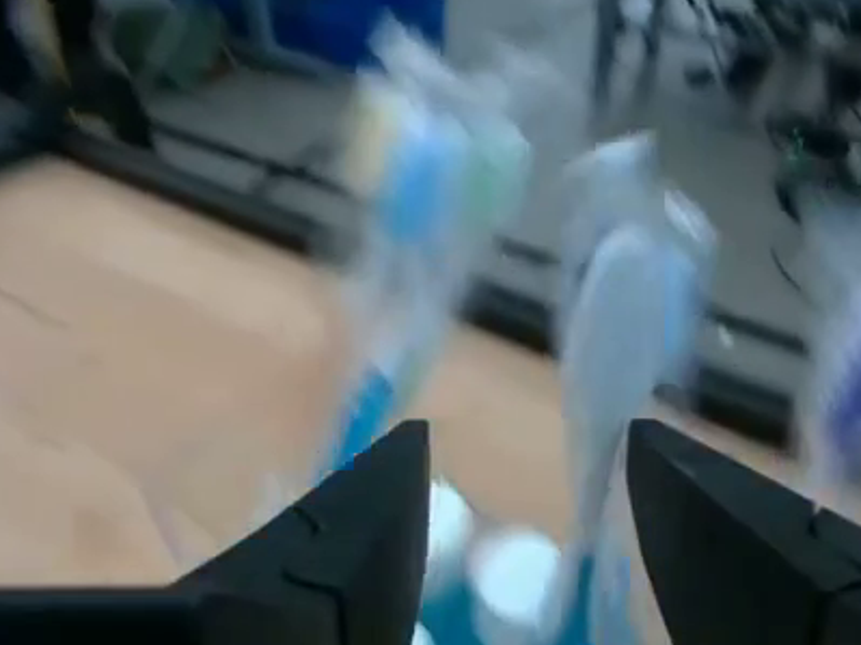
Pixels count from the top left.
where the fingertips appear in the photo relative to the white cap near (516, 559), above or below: above
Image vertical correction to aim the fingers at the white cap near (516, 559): down
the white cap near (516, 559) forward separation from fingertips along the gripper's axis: 3.6 centimeters
